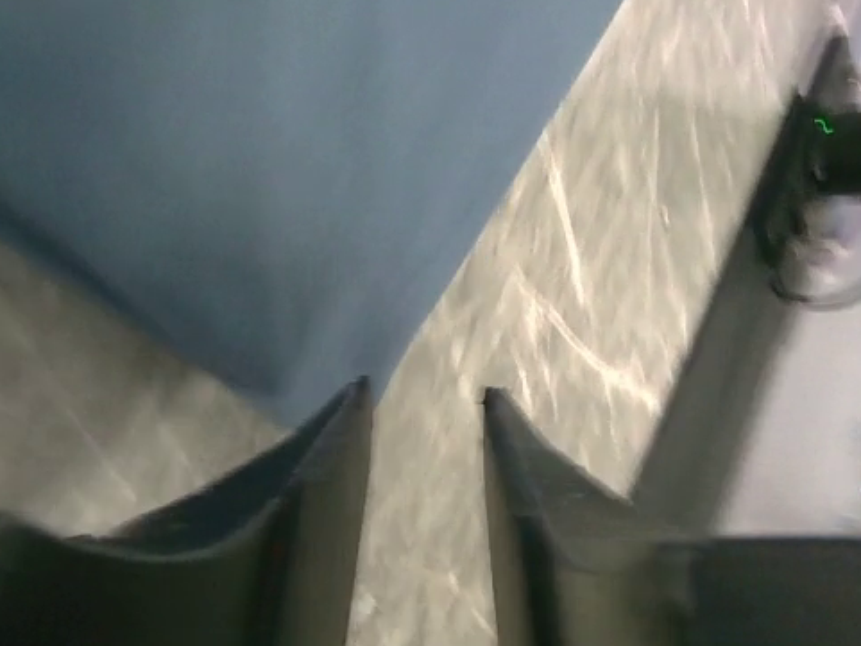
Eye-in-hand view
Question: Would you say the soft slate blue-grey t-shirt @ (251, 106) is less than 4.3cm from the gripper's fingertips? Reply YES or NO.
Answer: NO

